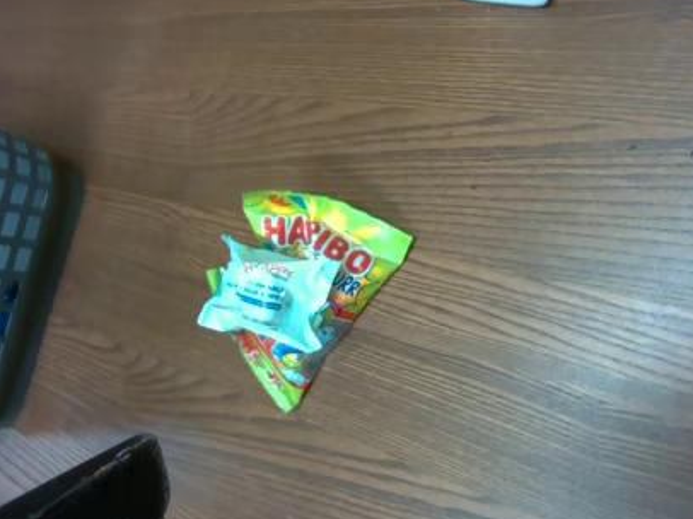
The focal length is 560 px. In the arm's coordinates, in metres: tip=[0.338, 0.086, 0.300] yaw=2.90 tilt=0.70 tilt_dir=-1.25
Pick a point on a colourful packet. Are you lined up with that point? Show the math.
Colourful packet: pixel (308, 227)
Spot straight below the gripper: (617, 375)
Gap right in the image: about -0.231 m
Gap up in the image: about 0.112 m
Image right, in the arm's axes = (cos(yaw), sin(yaw)) = (cos(2.90), sin(2.90)) = (-0.971, 0.239)
Image up, in the arm's axes = (-sin(yaw), cos(yaw)) = (-0.239, -0.971)
Move = gap right * image right + gap up * image up = -0.231 * (-0.971, 0.239) + 0.112 * (-0.239, -0.971) = (0.198, -0.164) m
New position = tip + move = (0.338, 0.086) + (0.198, -0.164) = (0.536, -0.078) m
Length of the move = sqrt(0.198^2 + (-0.164)^2) = 0.257 m
Lined up (within 0.02 m)? 0.257 >= 0.02, so no
